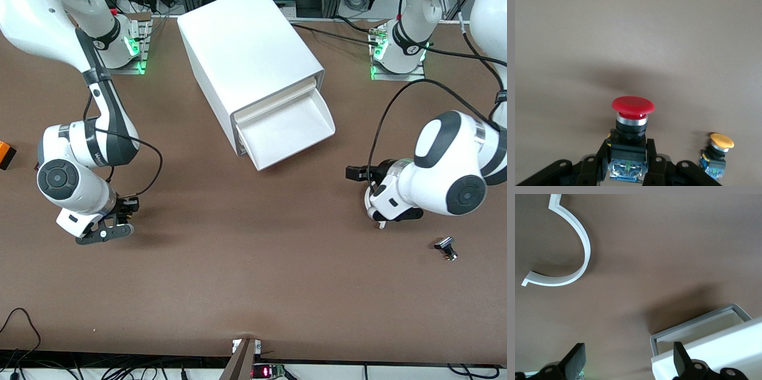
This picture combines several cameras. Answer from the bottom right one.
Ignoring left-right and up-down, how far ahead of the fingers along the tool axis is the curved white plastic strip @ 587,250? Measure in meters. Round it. Approx. 0.13 m
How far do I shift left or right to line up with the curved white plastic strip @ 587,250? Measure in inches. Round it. Left by 3 in
